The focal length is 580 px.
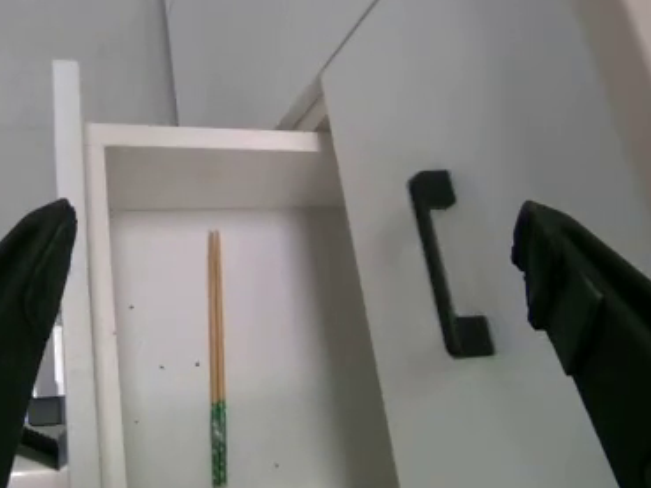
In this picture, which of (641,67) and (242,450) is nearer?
(641,67)

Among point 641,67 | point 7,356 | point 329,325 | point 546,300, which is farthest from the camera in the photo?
point 329,325

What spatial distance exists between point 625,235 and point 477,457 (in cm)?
14.4

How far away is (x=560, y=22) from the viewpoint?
10.16 inches

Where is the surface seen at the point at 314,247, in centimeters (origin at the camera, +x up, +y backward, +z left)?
(-0.4, -58.6, 1.3)

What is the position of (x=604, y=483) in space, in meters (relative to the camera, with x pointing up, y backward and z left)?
(-0.098, -0.250, -0.112)

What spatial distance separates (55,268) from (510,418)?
0.25m

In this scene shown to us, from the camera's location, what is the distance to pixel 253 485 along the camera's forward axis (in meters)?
0.50

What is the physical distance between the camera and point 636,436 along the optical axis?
9.1cm

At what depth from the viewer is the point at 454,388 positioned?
1.080 feet

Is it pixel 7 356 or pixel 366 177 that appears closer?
pixel 7 356

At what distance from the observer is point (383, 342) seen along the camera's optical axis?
386 millimetres

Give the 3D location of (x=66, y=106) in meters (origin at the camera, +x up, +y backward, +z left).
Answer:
(0.092, -0.363, 0.174)

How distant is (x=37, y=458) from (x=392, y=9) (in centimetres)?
54.3

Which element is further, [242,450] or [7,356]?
[242,450]

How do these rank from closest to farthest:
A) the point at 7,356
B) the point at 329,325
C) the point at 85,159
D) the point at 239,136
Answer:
the point at 7,356, the point at 85,159, the point at 239,136, the point at 329,325

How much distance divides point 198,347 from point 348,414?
0.16 m

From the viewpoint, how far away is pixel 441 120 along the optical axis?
13.02 inches

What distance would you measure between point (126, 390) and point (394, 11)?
0.37 meters

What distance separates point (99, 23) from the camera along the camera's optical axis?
0.93 meters

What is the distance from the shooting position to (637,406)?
0.296ft

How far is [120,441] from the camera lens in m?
0.35

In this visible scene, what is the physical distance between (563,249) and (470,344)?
0.20 m
